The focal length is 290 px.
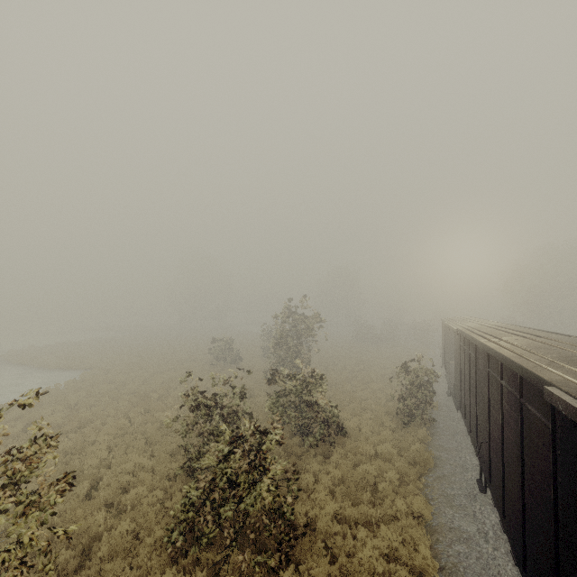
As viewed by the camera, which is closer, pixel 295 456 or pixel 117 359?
pixel 295 456

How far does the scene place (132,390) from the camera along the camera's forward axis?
1942 centimetres

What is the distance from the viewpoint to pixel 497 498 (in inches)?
260

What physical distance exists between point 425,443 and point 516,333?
23.2 ft

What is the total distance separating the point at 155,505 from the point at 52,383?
1972 centimetres

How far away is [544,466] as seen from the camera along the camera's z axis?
13.3ft

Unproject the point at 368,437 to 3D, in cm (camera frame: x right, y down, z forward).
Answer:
(360, 673, 1301)

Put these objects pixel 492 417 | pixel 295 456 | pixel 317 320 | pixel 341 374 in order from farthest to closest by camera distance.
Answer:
pixel 341 374, pixel 317 320, pixel 295 456, pixel 492 417

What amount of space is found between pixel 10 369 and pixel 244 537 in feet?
101

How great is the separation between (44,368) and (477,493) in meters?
33.7

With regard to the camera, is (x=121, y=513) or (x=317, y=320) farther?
(x=317, y=320)

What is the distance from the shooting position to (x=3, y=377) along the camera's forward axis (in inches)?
941

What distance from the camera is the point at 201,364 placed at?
2686 centimetres

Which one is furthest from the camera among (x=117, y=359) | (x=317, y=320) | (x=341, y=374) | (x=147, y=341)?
(x=147, y=341)

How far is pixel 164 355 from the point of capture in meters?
32.0

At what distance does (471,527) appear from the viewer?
7754mm

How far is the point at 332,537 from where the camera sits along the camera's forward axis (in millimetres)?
7809

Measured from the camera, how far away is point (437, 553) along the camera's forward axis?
7055 millimetres

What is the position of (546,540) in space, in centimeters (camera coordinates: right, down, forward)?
(356, 347, 398)

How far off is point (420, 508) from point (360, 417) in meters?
7.32

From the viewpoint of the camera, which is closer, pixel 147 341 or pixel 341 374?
pixel 341 374
